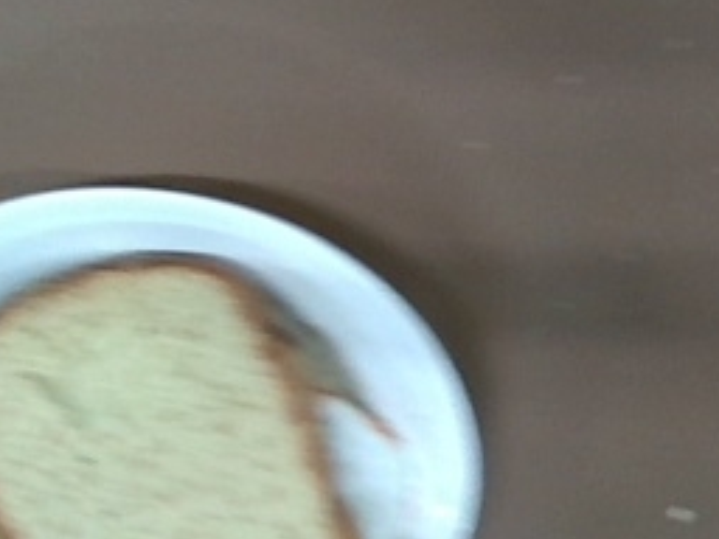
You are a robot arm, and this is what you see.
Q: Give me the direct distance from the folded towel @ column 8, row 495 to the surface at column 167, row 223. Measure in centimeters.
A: This image doesn't seem to have a folded towel in it.
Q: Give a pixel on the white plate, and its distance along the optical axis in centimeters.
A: column 425, row 481, 39.3 centimetres
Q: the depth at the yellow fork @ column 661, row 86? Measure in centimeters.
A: This image doesn't seem to have a yellow fork in it.
